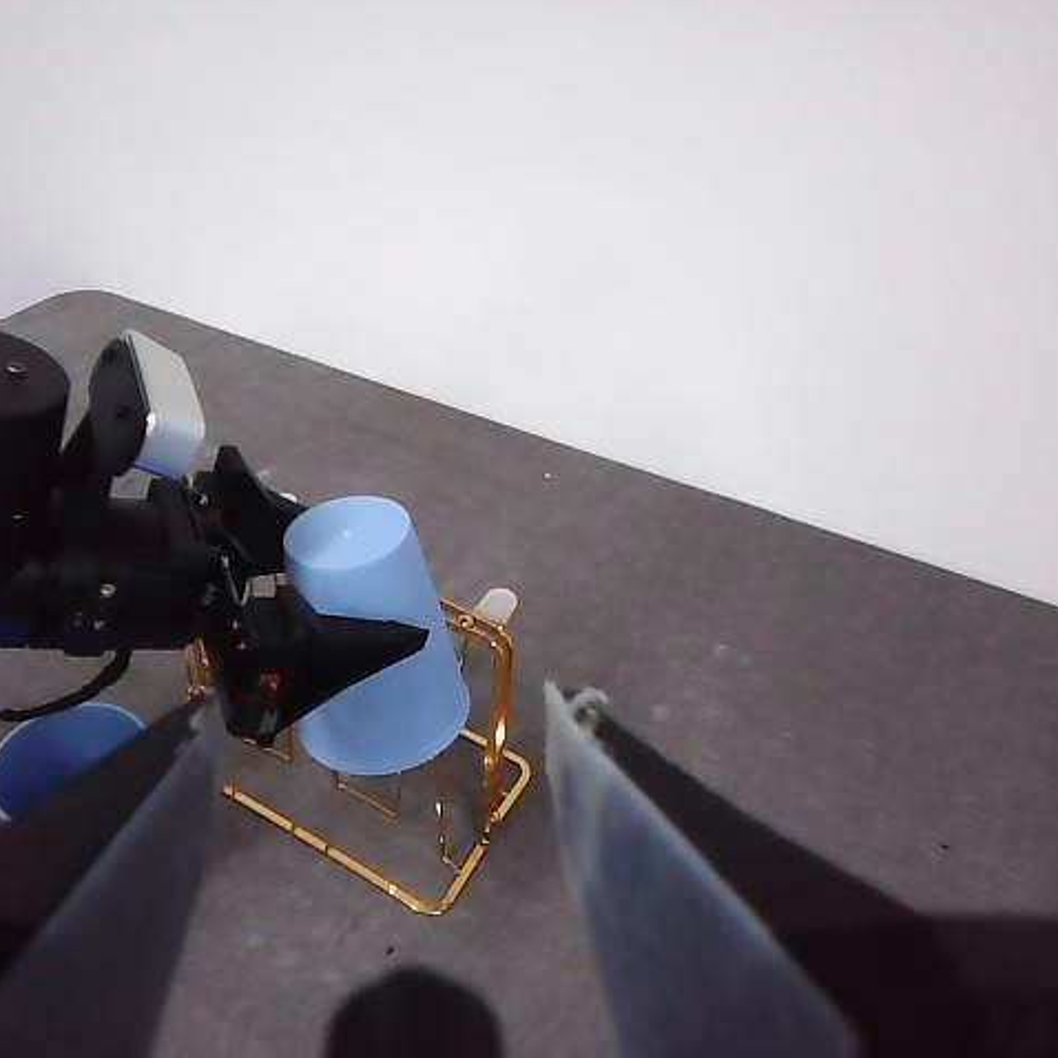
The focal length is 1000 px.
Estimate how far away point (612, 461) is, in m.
0.927
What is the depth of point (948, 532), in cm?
80.7
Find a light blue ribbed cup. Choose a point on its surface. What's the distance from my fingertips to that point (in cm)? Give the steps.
Where the fingertips would meet: at (408, 763), depth: about 12.3 cm
Light blue ribbed cup: at (355, 561), depth: about 39.0 cm
Ahead = object depth - fingertip depth = 39.0 - 12.3 = 26.7 cm
Right of the fingertips: about -1.9 cm
Down from the fingertips: about -1.5 cm
Straight-line distance = sqrt(ahead^2 + right^2 + down^2) = sqrt(26.7^2 + (-1.9)^2 + (-1.5)^2) = 26.8 cm
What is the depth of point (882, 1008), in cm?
5.6
